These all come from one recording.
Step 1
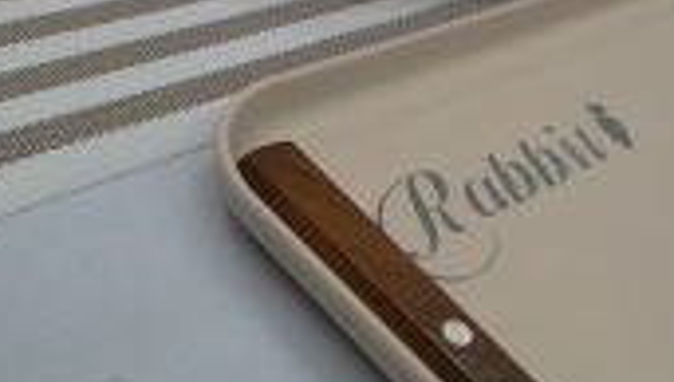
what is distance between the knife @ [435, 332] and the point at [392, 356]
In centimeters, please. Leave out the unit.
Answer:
1.1
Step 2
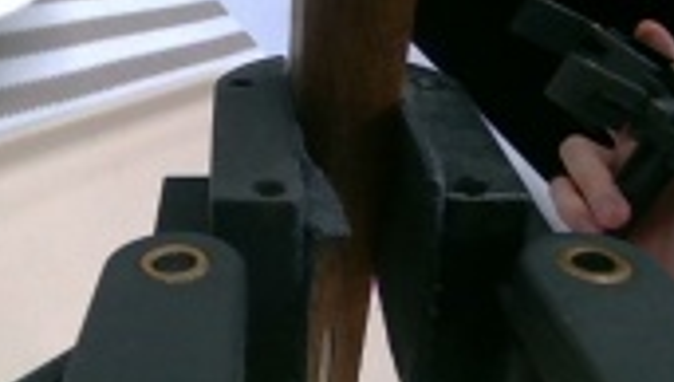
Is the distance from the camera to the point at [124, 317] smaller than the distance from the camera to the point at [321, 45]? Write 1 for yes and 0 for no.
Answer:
1
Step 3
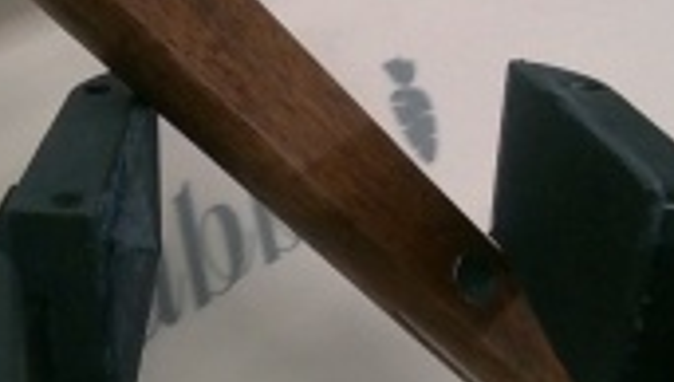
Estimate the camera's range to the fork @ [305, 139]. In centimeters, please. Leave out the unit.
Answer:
8.8
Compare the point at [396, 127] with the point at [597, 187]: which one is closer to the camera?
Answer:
point at [597, 187]
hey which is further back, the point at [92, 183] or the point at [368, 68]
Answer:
point at [368, 68]
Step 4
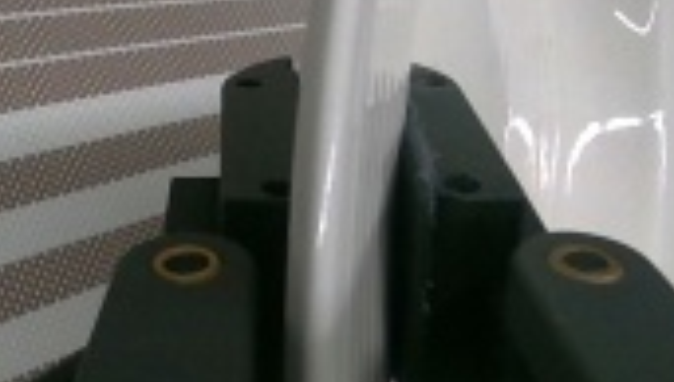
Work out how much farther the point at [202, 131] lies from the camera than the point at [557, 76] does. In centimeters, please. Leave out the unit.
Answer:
3.5
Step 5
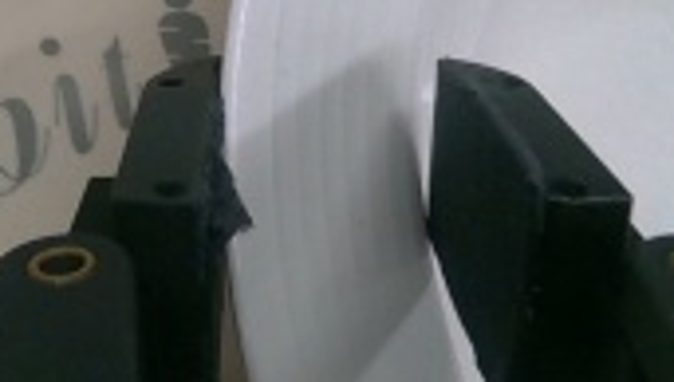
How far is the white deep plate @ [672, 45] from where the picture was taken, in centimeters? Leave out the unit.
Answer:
17.7
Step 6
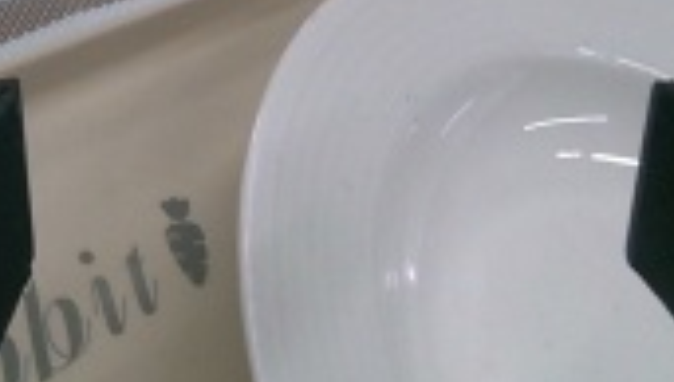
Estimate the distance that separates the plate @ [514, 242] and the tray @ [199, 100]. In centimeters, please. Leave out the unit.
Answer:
8.4
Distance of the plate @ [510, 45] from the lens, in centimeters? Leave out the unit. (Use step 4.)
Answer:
19.5
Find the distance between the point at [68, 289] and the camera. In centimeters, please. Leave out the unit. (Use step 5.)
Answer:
6.7
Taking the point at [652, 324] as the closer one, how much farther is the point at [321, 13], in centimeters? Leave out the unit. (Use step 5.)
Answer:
2.8
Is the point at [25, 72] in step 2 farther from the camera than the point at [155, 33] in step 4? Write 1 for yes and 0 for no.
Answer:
1
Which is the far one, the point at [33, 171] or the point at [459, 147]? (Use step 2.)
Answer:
point at [33, 171]
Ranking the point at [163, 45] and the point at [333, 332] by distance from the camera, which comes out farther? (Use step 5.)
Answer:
point at [163, 45]
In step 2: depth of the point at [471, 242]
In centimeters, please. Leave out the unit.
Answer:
8.1
